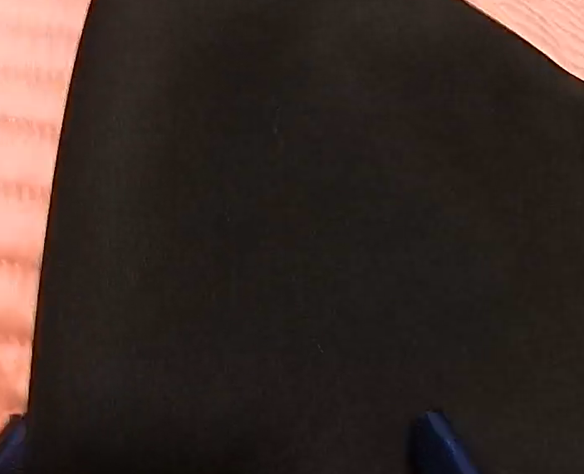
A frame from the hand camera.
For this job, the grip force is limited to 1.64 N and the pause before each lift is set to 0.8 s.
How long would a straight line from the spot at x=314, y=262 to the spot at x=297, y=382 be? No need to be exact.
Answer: Approximately 3 cm
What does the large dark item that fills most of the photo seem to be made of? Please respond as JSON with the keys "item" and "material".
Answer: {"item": "large dark item", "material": "fabric"}
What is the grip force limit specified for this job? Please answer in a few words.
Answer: 1.64 N
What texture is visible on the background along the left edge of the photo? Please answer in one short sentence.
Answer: The background along the left edge has a ridged, quilted-looking texture.
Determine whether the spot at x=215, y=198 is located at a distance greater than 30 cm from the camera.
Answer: No
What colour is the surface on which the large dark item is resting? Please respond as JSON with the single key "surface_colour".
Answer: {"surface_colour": "salmon pink"}
